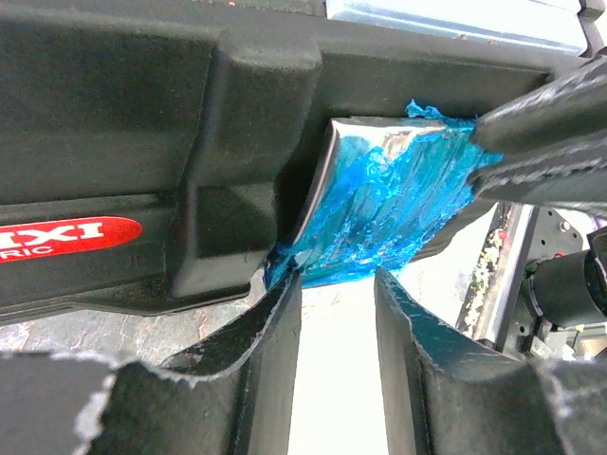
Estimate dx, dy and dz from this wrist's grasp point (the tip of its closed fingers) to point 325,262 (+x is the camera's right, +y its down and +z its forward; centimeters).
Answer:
(-0.5, -0.7, -0.7)

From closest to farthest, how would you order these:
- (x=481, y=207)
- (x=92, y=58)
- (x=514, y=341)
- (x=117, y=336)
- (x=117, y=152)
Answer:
(x=92, y=58) → (x=117, y=152) → (x=481, y=207) → (x=117, y=336) → (x=514, y=341)

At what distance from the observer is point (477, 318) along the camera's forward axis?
34.9 cm

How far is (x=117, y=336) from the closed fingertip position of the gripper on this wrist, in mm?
153

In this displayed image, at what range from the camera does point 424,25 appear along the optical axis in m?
0.104

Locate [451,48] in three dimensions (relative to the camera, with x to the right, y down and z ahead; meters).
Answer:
(0.039, -0.047, 0.104)

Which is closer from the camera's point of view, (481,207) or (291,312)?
(291,312)

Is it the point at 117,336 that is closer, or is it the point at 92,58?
the point at 92,58

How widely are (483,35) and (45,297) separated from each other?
154 mm

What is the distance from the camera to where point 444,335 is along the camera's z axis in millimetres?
85

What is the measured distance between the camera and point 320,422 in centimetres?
26.5

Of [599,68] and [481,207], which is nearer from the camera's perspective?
[599,68]

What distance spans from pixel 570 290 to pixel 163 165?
1.123ft

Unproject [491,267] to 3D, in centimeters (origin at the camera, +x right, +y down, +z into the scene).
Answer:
(17.9, 3.8, 37.3)

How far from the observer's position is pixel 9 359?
0.037m

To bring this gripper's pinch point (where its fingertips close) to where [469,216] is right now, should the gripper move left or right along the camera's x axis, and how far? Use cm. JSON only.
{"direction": "right", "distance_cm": 6.0}

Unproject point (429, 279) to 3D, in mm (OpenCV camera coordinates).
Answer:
(104, 43, 331)

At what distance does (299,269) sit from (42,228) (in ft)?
0.240

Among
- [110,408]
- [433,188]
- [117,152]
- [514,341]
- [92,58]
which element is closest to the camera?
[110,408]

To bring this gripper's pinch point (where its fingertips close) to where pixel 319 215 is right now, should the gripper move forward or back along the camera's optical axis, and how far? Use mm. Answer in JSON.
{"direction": "back", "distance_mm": 30}

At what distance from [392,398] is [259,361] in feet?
0.118

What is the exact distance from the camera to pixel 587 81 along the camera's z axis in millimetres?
80

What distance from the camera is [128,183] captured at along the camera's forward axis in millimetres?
108

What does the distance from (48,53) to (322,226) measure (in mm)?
75

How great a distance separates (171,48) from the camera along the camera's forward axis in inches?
3.01

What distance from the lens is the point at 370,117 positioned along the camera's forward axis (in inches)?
4.24

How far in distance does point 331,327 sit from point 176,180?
20.2 cm
